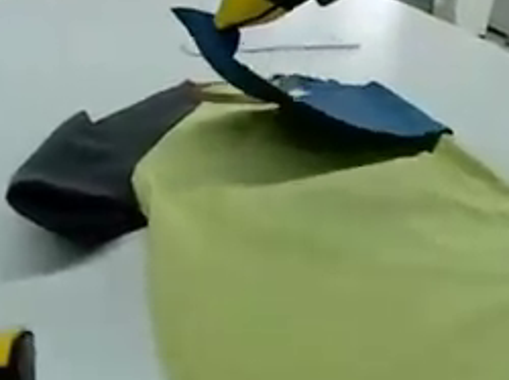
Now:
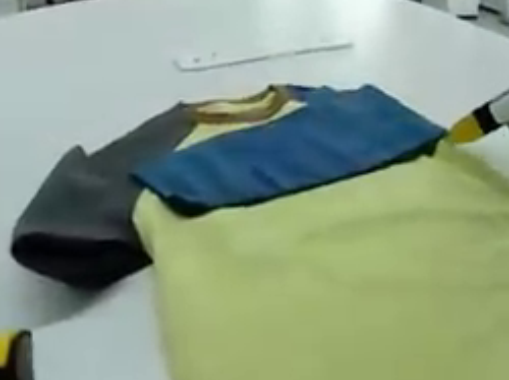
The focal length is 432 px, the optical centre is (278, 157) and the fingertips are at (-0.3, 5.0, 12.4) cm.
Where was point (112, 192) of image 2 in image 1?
[113, 155]
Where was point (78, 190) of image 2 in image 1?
[79, 149]
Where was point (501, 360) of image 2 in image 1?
[490, 351]
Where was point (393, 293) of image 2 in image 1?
[385, 277]
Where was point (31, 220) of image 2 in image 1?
[30, 170]
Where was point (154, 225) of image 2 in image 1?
[151, 189]
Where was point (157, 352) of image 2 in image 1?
[146, 312]
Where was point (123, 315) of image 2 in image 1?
[115, 273]
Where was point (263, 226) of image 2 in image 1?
[261, 202]
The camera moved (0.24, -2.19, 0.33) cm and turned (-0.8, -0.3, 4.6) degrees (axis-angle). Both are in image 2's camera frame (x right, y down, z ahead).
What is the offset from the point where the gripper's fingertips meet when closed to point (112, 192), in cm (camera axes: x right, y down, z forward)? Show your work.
Same point in image 1: (113, 155)
Lens distortion: small
Without the rotation = (113, 155) rotated by (0.8, 0.3, -4.6) degrees = (116, 162)
Shift in y = 162 - 192 = -30 px
Pixels from centre = 162 - 157 = 5 px
Depth = (focal length * move down - pixels from centre * move ahead) / shift = (432 * (-2.19) - 5 * 0.33) / (-30) = (-946.08 - 1.65) / (-30) = -947.73 / (-30) = 31.6 cm
Right of the camera ~ -12.8 cm
Down from the camera ~ 2.7 cm
From the fingertips = (right, down, depth) - fingertips = (-12.8, 2.7, 31.6) - (-0.3, 5.0, 12.4) = (-12.5, -2.3, 19.2) cm
Would closing now pinch that exact spot? no
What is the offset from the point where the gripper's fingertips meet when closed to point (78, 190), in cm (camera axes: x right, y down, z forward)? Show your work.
Same point in image 1: (79, 149)
Lens distortion: large, but it mostly cancels out here
Without the rotation = (79, 149) rotated by (0.8, 0.3, -4.6) degrees = (81, 159)
Shift in y = 159 - 190 = -31 px
Pixels from centre = 159 - 157 = 2 px
Depth = (focal length * move down - pixels from centre * move ahead) / shift = (432 * (-2.19) - 2 * 0.33) / (-31) = (-946.08 - 0.66) / (-31) = -946.74 / (-31) = 30.5 cm
Right of the camera ~ -15.3 cm
Down from the camera ~ 2.5 cm
From the fingertips = (right, down, depth) - fingertips = (-15.3, 2.5, 30.5) - (-0.3, 5.0, 12.4) = (-15.0, -2.5, 18.1) cm
Would closing now pinch that exact spot? no
